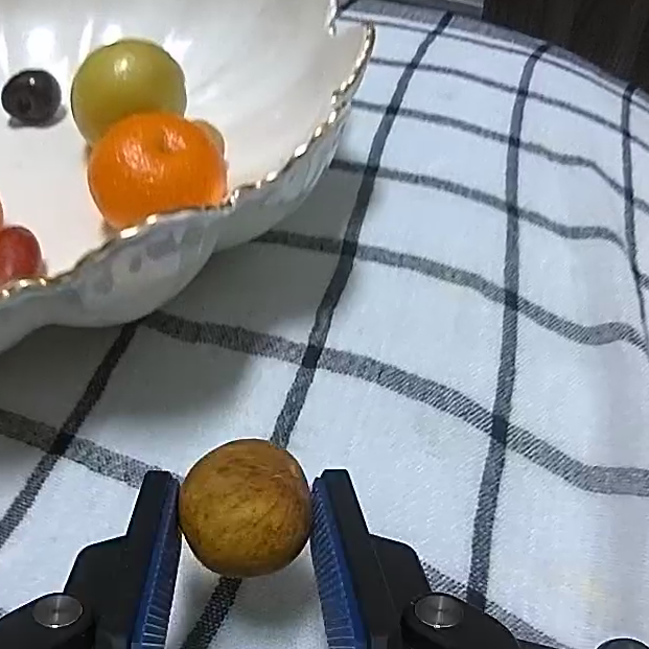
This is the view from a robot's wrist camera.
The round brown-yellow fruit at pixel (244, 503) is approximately 0.9 in in width.
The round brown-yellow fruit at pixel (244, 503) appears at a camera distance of 4.2 in.
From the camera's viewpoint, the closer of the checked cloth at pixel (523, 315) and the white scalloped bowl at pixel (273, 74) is the checked cloth.
